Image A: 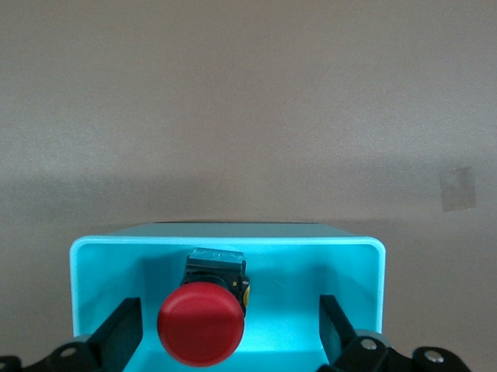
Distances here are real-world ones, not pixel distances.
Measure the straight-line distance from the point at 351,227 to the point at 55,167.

20.7 centimetres.

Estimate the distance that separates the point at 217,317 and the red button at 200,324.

0.9 centimetres.

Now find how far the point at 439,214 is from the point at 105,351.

21.6 centimetres.

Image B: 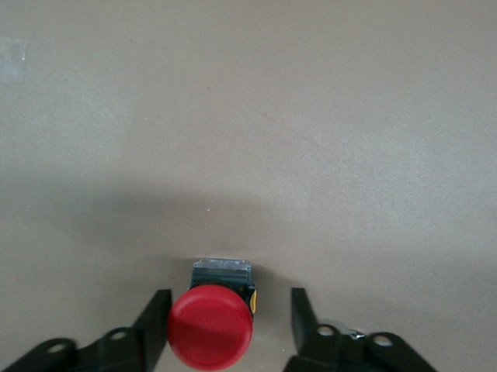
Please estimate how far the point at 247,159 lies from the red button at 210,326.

10.8 centimetres.

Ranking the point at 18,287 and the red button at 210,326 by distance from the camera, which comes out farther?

The point at 18,287.

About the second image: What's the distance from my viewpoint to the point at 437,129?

20.5 centimetres.

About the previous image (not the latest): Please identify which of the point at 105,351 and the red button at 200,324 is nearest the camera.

The point at 105,351.

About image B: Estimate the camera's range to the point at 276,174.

20.6 centimetres.

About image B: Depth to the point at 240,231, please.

20.7 centimetres.

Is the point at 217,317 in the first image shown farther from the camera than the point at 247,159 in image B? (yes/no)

No.

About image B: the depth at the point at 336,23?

20.3 centimetres.

